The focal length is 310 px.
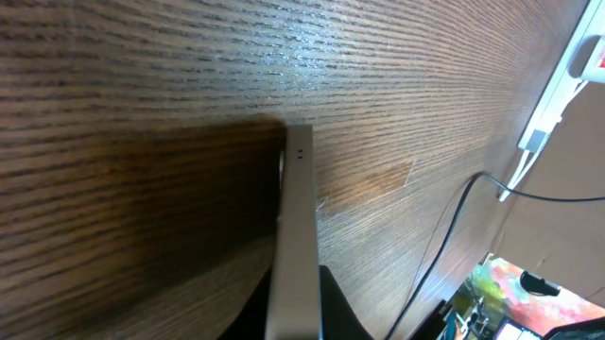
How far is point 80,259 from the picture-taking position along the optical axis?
0.212ft

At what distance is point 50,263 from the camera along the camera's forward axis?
0.199 ft

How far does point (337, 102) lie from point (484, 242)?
69.5 centimetres

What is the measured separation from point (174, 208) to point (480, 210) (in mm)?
452

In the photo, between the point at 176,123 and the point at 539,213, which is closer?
the point at 176,123

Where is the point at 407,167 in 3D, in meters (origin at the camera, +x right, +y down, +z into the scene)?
(0.058, -0.002, 0.171)

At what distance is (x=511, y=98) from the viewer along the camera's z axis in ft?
0.920

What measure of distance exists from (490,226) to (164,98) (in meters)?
0.687

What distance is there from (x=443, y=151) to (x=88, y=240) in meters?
0.200

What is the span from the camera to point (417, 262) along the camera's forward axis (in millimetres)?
280

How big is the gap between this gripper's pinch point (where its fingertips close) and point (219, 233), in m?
0.029

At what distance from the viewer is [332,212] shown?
0.132 metres

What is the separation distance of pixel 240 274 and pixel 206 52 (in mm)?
72

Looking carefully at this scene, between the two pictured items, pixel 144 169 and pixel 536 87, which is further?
pixel 536 87

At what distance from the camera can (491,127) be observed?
10.67 inches

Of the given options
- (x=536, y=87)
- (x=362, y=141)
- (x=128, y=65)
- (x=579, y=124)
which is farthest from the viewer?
(x=579, y=124)

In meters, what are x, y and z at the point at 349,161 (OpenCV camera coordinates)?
(0.019, -0.004, 0.124)

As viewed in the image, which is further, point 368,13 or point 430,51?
point 430,51

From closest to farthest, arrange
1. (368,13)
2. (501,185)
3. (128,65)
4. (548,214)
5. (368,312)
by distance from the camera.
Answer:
(128,65) → (368,13) → (368,312) → (501,185) → (548,214)

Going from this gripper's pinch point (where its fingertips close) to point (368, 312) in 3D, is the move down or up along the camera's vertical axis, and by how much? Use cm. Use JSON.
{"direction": "down", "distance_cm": 7.6}

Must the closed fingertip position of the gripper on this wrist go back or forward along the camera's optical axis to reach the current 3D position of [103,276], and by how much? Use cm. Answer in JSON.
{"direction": "back", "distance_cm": 2.6}

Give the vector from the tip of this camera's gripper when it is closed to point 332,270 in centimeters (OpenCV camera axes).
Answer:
(1.6, 1.7, 6.1)

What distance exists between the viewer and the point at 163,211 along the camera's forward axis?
0.074 m

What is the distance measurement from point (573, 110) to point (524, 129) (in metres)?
0.434

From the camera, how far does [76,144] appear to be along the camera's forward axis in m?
0.056

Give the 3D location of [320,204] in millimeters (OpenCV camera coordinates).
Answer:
(7, 13, 123)

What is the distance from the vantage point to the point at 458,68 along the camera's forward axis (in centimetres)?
16.5
